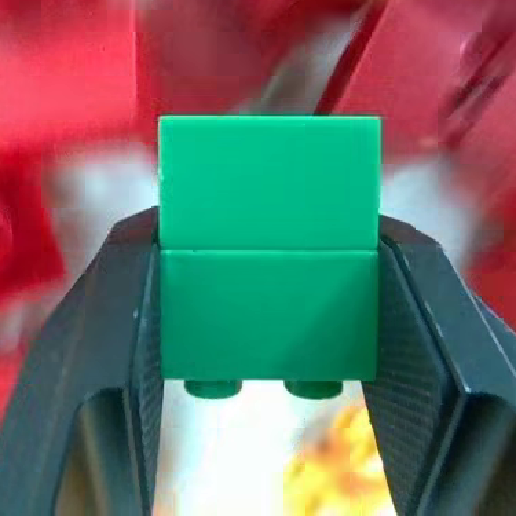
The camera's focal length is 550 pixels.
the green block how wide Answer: 1.2 in
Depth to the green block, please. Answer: 3.1 in
